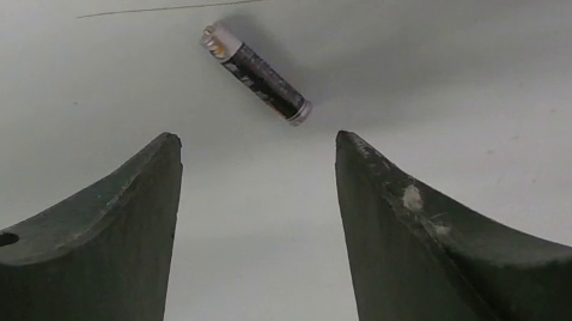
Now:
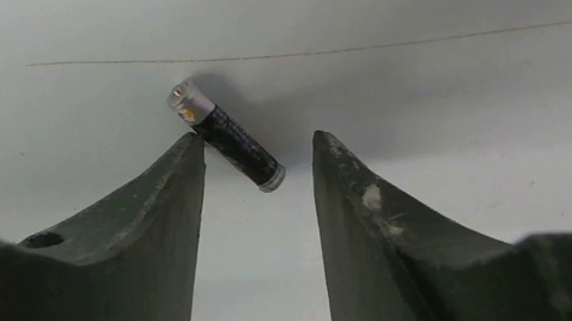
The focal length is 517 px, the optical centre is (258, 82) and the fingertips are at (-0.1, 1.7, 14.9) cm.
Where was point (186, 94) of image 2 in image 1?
[215, 33]
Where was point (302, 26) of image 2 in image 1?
out of view
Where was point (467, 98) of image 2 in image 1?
[483, 27]
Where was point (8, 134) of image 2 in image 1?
[61, 84]
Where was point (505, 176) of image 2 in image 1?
[525, 107]
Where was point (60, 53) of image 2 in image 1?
[104, 3]
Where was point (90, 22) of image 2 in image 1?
out of view
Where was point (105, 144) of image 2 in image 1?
[146, 87]
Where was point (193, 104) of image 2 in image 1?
[223, 42]
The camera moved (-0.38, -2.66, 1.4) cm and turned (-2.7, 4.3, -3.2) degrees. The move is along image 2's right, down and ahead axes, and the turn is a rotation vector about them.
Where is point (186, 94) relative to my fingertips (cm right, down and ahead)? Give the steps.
In image 1: (215, 33)
Lens distortion: small
Corrected for the turn = (215, 33) rotated by (2.7, -4.3, 3.2) degrees = (179, 4)
Disparity in y = 4 - 94 = -90 px
Pixels from centre = 4 - 82 = -78 px
Depth = (focal length · move down - pixels from centre · move ahead) / disparity = (517 · (-2.66) - (-78) · 1.4) / (-90) = (-1375.22 - (-109.2)) / (-90) = -1266.02 / (-90) = 14.1 cm
Right of the camera = (x - centre x) · depth / focal length = (186 - 258) · 14.1 / 517 = -2.0 cm
Down from the camera = (y - centre y) · depth / focal length = (94 - 82) · 14.1 / 517 = 0.3 cm
From the fingertips = (right, down, depth) - fingertips = (-2.0, 0.3, 14.1) - (-0.1, 1.7, 14.9) = (-1.9, -1.4, -0.8) cm
Would closing now pinch that exact spot? maybe
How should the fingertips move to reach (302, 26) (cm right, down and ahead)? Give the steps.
In image 1: out of view, so can't triangulate
Depth ≈ 13.9 cm
Right of the camera = (x - centre x) · depth / focal length = (302 - 258) · 13.9 / 517 = 1.2 cm
Down from the camera = (y - centre y) · depth / focal length = (26 - 82) · 13.9 / 517 = -1.5 cm
From the fingertips = (right, down, depth) - fingertips = (1.2, -1.5, 13.9) - (-0.1, 1.7, 14.9) = (1.3, -3.2, -1.0) cm
Would closing now pinch that exact spot? no
